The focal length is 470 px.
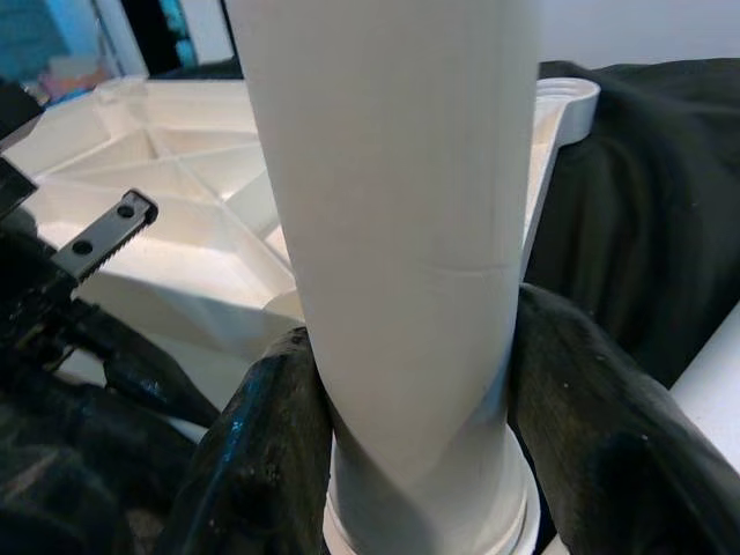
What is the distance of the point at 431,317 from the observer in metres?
0.065

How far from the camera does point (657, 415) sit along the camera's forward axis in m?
0.057

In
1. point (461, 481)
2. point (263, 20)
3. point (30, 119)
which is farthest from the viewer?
point (30, 119)

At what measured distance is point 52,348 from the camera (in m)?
0.147

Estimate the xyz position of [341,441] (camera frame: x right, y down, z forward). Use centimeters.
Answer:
(-0.5, 3.0, 8.3)

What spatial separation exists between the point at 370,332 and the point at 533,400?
0.028m

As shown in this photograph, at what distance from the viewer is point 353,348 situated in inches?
2.73

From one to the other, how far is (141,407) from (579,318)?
13.5 cm

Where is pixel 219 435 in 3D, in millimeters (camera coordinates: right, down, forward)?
(-20, 22, 63)

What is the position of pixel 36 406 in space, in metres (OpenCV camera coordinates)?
(-0.099, 0.041, 0.139)

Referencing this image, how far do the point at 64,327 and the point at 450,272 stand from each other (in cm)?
13.8

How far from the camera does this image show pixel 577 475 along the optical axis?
62mm

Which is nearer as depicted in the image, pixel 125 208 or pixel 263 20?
pixel 263 20

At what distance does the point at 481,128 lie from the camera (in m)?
0.057

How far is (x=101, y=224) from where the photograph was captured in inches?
6.36

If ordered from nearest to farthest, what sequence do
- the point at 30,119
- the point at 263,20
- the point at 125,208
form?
the point at 263,20 → the point at 30,119 → the point at 125,208

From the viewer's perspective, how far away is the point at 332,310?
0.224 feet

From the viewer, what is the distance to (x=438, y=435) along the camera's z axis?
7.5 cm

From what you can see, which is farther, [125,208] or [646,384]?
[125,208]

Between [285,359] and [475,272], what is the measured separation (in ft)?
0.109

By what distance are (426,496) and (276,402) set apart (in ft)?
0.113
